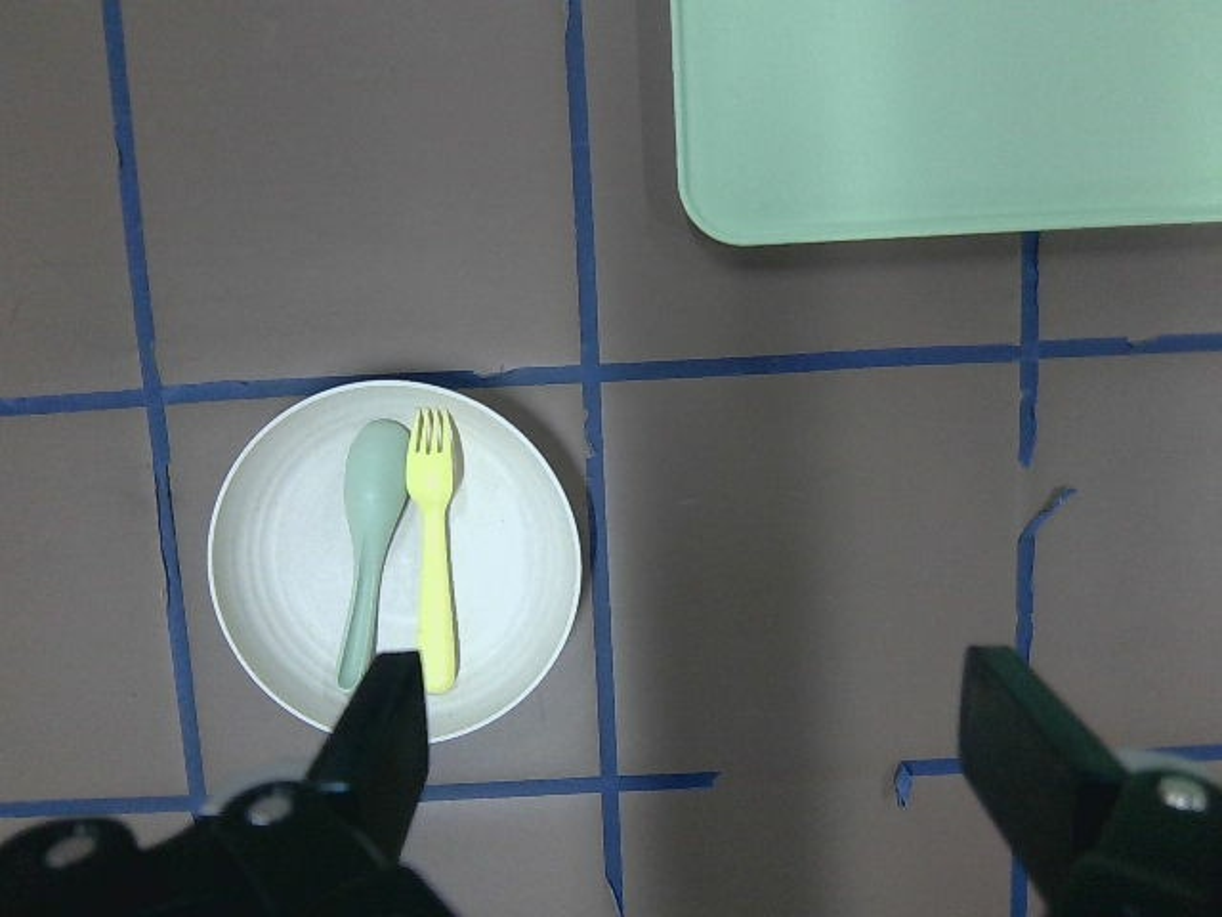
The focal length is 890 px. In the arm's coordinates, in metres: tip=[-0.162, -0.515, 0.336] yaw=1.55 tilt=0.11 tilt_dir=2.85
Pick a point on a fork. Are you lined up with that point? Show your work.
Fork: at (430, 453)
Where the gripper would land: (644, 464)
Offset right in the picture ≈ -0.113 m
Offset up in the picture ≈ 0.009 m
Picture right, in the arm's axes = (cos(yaw), sin(yaw)) = (cos(1.55), sin(1.55)) = (0.021, 1.000)
Picture up, in the arm's axes = (-sin(yaw), cos(yaw)) = (-1.000, 0.021)
Move = offset right * picture right + offset up * picture up = -0.113 * (0.021, 1.000) + 0.009 * (-1.000, 0.021) = (-0.011, -0.113) m
New position = tip + move = (-0.162, -0.515) + (-0.011, -0.113) = (-0.173, -0.628) m
Distance to move = sqrt((-0.011)^2 + (-0.113)^2) = 0.114 m
Lined up (within 0.02 m)? 0.114 >= 0.02, so no
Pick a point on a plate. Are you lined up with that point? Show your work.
Plate: at (277, 535)
Where the gripper would land: (644, 464)
Offset right in the picture ≈ -0.202 m
Offset up in the picture ≈ -0.036 m
Picture right, in the arm's axes = (cos(yaw), sin(yaw)) = (cos(1.55), sin(1.55)) = (0.021, 1.000)
Picture up, in the arm's axes = (-sin(yaw), cos(yaw)) = (-1.000, 0.021)
Move = offset right * picture right + offset up * picture up = -0.202 * (0.021, 1.000) + (-0.036) * (-1.000, 0.021) = (0.032, -0.203) m
New position = tip + move = (-0.162, -0.515) + (0.032, -0.203) = (-0.130, -0.718) m
Distance to move = sqrt(0.032^2 + (-0.203)^2) = 0.206 m
Lined up (within 0.02 m)? 0.206 >= 0.02, so no
